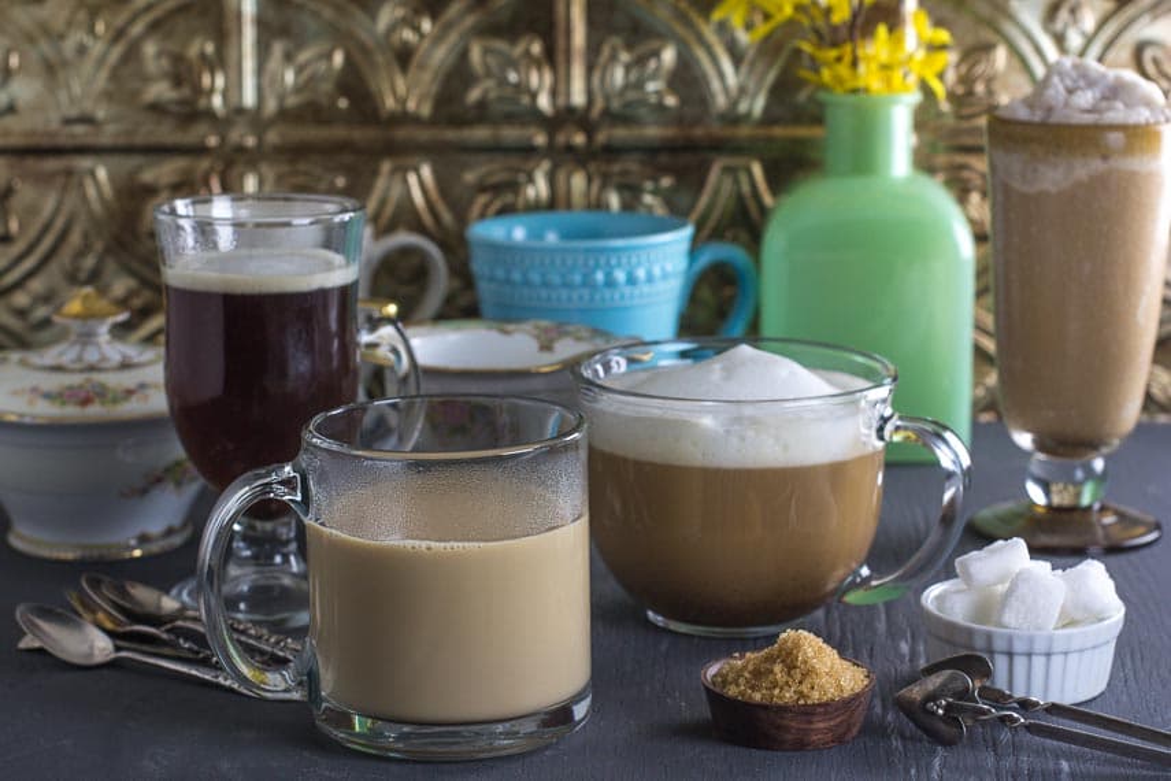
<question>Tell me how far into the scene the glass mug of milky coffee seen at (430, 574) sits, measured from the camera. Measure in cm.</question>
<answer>76.3 cm</answer>
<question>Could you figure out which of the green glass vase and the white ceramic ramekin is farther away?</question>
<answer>the green glass vase</answer>
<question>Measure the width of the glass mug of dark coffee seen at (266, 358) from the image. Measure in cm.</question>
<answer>8.6 cm</answer>
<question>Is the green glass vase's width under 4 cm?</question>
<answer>no</answer>
